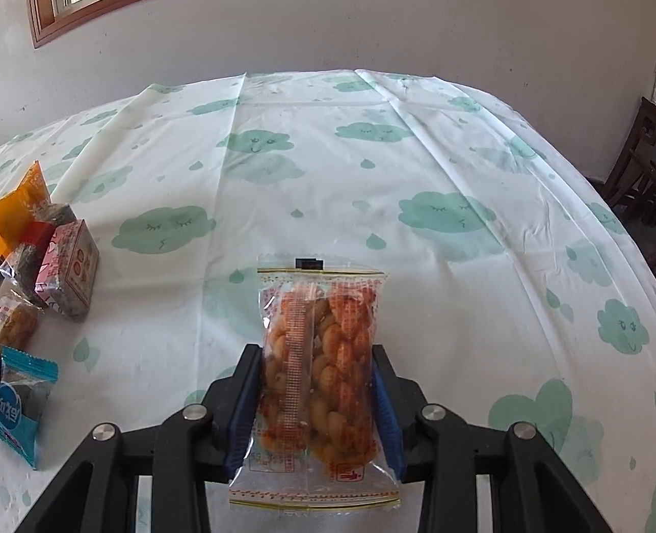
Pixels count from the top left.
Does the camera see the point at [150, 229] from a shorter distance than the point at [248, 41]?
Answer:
Yes
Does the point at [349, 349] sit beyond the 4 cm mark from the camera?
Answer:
Yes
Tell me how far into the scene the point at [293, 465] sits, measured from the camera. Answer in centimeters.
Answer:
8.8 cm
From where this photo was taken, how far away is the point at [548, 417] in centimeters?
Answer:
10.8 cm
